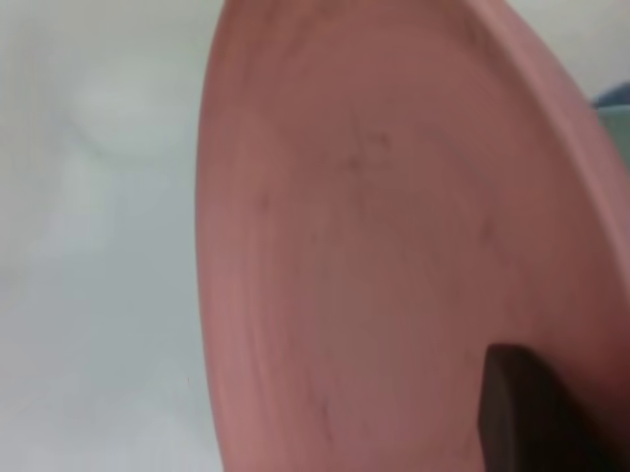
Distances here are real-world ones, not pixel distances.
How far apart, point to point, are the spot at pixel (69,57) and the spot at pixel (141,202)? Approximately 116 millimetres
From the camera, how far is the spot at pixel (141,202)? Approximately 361 millimetres
Estimate how far from the lens the spot at pixel (88,318) is. Approximately 330 millimetres
